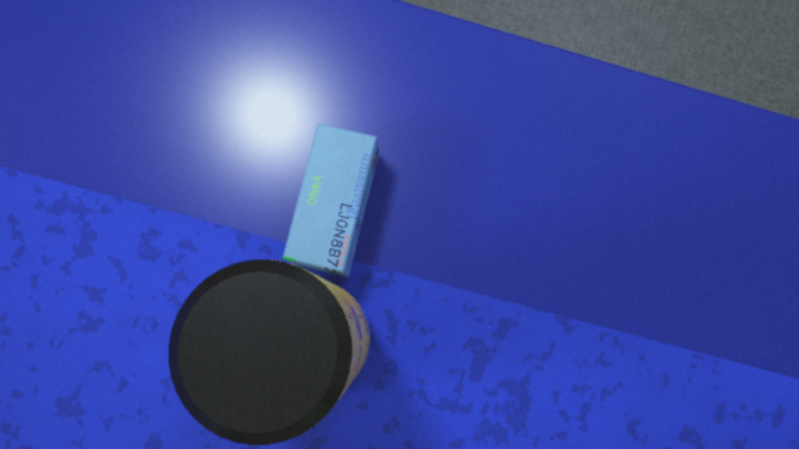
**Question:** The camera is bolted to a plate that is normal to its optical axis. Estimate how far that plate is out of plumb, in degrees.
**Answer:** 83°

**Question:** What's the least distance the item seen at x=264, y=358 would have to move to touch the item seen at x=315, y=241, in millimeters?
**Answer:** 5 millimeters

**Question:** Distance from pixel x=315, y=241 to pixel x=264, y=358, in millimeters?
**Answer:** 110 millimeters

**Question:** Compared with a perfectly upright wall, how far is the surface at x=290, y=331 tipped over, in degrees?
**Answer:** 90°

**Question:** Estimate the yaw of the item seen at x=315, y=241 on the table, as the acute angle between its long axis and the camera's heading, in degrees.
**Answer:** 13°

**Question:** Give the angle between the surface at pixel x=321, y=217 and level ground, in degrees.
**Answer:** 0°

